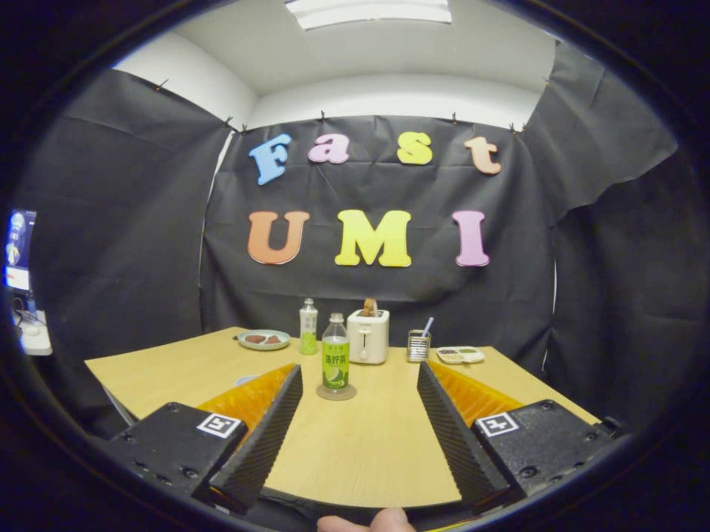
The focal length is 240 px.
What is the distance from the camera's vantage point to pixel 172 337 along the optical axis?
0.85m

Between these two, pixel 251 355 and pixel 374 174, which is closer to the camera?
pixel 251 355

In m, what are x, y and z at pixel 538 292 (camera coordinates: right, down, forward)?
(0.817, 0.130, 0.821)

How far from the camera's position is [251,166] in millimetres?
1173

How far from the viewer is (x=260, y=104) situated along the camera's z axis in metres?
1.42

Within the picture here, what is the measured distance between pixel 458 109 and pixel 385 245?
3.864ft

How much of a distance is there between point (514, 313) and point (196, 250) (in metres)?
1.58

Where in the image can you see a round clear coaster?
[336,392]

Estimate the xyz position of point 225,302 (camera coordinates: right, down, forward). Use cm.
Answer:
(-66.0, 20.9, 106.9)

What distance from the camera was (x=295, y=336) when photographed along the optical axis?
3.245 ft

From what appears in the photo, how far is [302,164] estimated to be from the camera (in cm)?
112.4

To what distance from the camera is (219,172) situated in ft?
3.82

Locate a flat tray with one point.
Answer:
[461,355]

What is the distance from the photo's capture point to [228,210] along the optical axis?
1.12 meters

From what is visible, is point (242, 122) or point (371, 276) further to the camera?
point (242, 122)

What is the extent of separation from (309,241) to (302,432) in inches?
34.70

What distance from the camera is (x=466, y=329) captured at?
35.12 inches

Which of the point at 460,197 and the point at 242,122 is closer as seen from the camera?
the point at 460,197

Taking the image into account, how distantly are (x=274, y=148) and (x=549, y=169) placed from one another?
1499 millimetres
